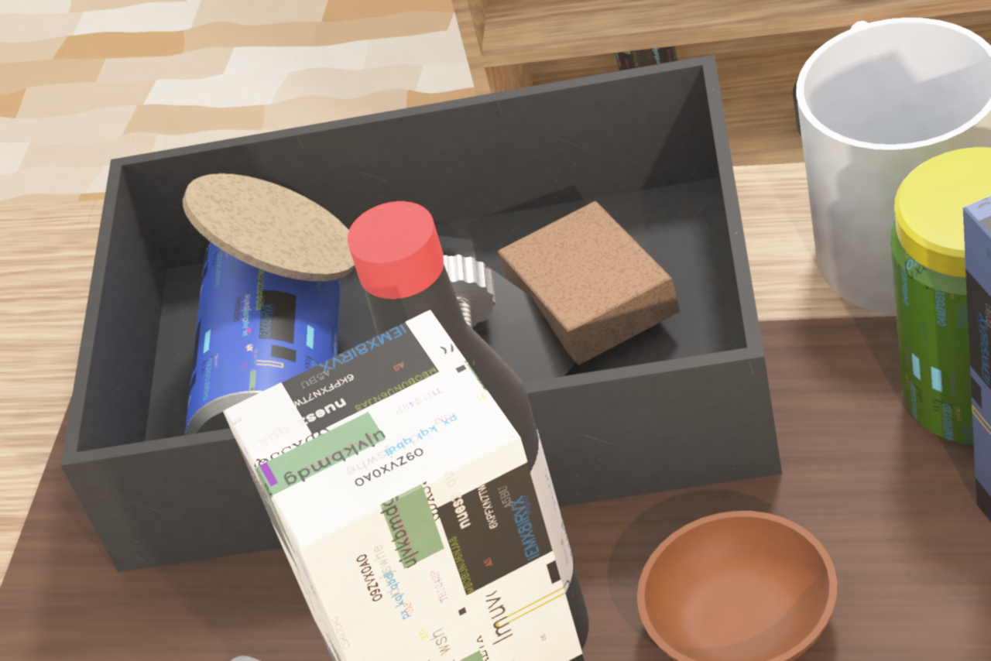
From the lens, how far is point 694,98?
980 millimetres

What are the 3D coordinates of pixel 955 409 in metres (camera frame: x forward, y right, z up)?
(0.852, 0.192, -0.033)

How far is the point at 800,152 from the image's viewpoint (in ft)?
7.889

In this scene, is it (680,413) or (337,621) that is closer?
(337,621)

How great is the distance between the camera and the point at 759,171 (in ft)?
3.351

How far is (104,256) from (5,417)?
11.0 centimetres

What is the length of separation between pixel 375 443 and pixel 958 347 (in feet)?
0.991

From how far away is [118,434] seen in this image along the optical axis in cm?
93.0

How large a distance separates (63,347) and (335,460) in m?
0.447

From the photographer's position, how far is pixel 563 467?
0.875m

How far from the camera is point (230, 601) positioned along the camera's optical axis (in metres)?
0.893

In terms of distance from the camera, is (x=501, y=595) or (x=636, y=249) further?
(x=636, y=249)

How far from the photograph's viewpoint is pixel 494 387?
2.401 feet

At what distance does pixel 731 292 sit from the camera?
0.959 m

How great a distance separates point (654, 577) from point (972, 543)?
13.1 cm

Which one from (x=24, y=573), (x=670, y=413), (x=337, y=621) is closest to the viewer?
(x=337, y=621)

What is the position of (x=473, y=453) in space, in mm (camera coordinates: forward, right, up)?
(611, -7, -37)

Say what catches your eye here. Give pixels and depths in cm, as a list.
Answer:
- bowl (737, 590): 83.8 cm
- mug (882, 106): 95.6 cm
